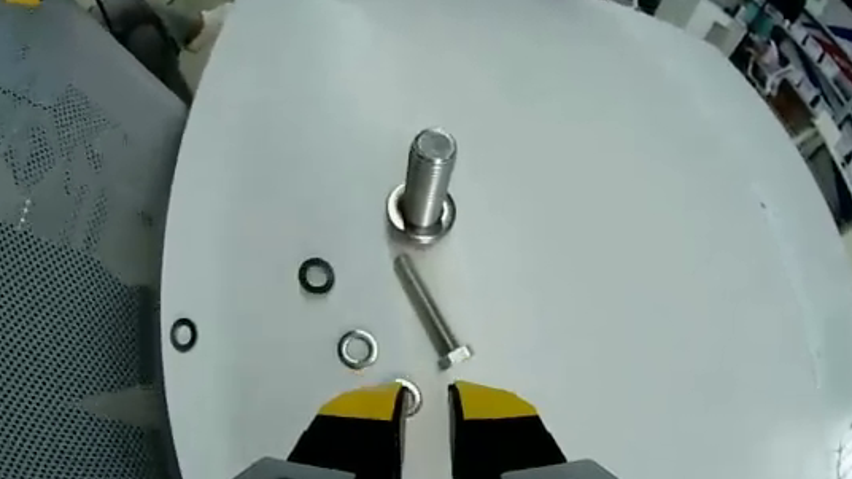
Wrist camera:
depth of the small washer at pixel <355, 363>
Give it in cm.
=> 15 cm
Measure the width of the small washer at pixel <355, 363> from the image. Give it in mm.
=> 19 mm
